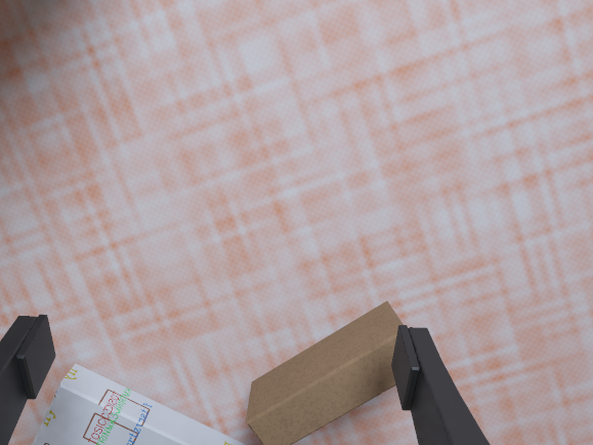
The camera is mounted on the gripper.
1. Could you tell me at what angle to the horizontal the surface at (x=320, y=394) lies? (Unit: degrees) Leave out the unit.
0
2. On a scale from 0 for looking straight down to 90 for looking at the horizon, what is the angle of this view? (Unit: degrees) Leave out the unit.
14
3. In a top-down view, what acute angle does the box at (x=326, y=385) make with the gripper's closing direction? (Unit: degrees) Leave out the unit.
36
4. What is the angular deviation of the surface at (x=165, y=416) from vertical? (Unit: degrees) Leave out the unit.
0
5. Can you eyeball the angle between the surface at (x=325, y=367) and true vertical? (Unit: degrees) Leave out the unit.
0
